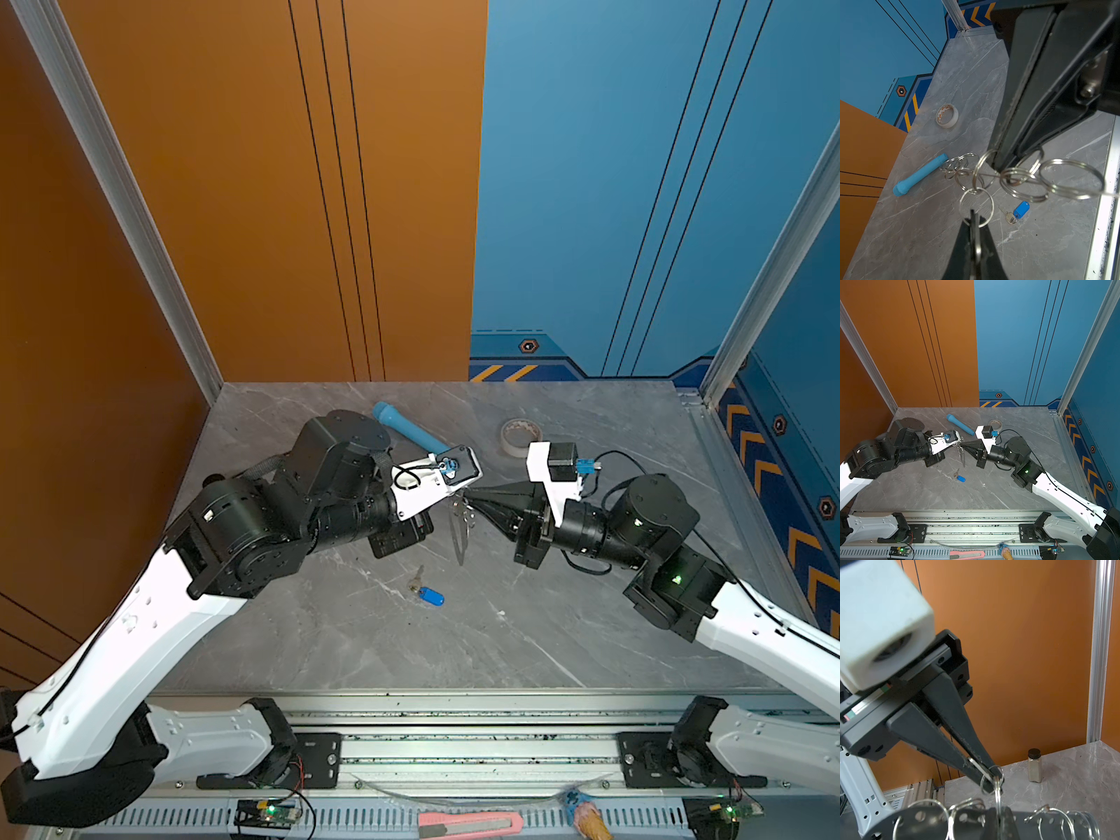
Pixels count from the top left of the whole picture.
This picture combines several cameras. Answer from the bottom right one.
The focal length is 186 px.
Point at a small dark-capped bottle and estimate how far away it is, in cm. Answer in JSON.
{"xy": [1034, 765], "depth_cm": 63.4}
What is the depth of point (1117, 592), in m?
0.649
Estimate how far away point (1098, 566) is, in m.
0.655
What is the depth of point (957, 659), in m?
0.153
